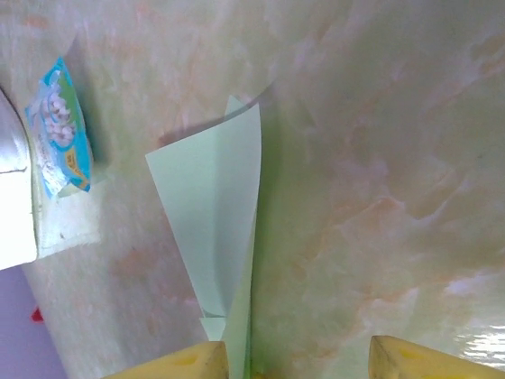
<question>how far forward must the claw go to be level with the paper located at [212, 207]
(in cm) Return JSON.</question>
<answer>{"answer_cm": 10.4}</answer>
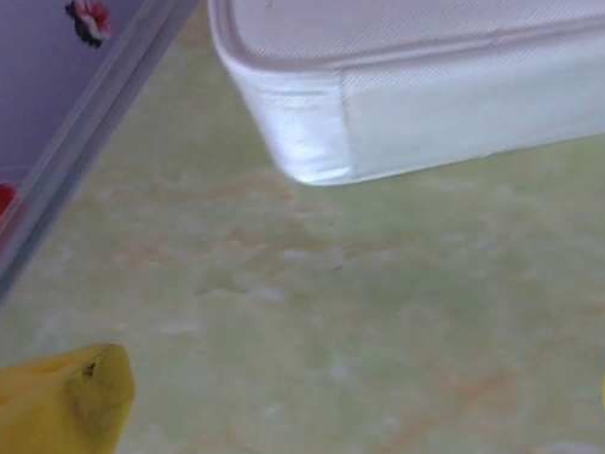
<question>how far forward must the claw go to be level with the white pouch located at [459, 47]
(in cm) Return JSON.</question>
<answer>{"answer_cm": 13.6}</answer>
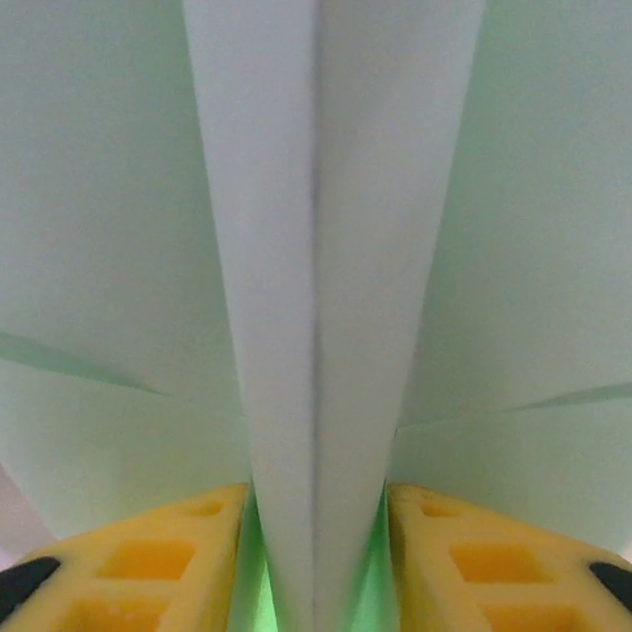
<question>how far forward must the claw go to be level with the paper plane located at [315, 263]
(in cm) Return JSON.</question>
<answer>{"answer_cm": 0.8}</answer>
